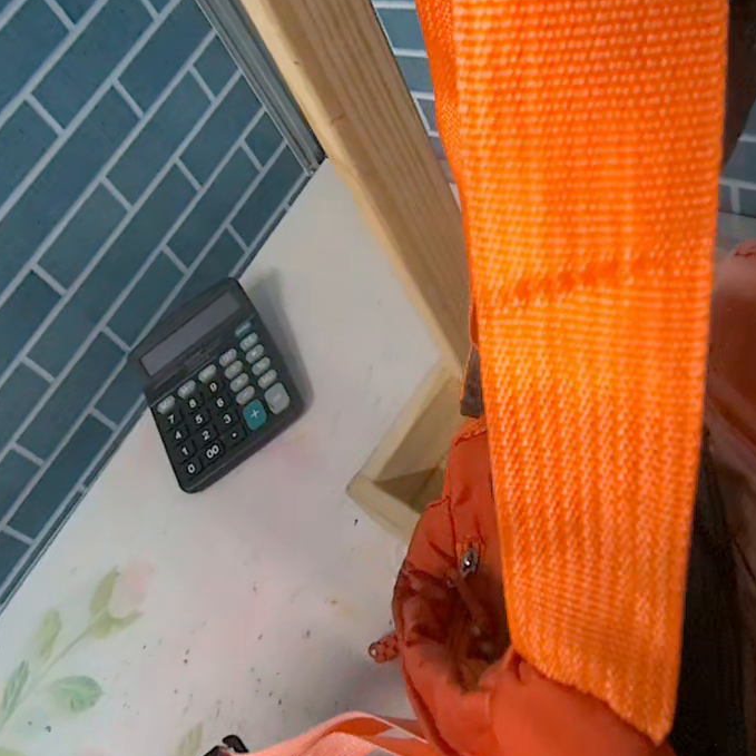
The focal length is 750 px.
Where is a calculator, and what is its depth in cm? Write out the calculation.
Position in the image: (222, 393)
Endpoints: (154, 422), (275, 344)
Size in pixels = √((275 − 154)² + (422 − 344)²) = 144 px
Actual size ≈ 11.7 cm
Distance from the camera = focal length × actual size / size in pixels = 750 × 11.7 / 144 = 60.9 cm
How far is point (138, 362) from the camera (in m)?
0.641
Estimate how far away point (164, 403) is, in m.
0.621
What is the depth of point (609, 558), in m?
0.128
